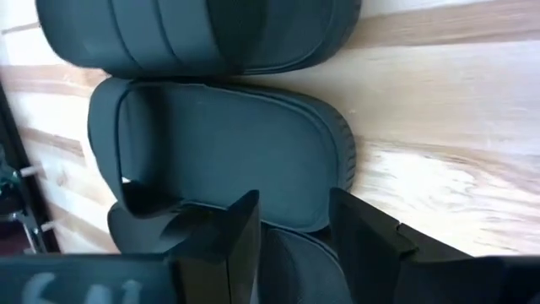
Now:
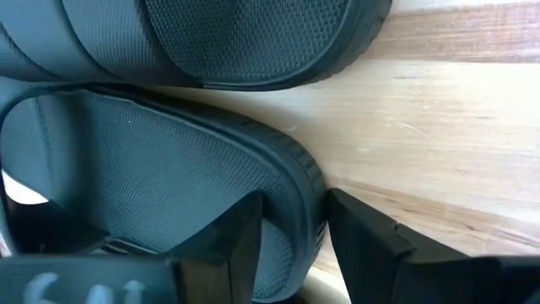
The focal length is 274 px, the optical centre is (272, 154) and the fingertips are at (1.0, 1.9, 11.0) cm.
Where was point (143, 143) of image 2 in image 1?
[210, 119]
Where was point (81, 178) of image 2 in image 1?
[158, 159]
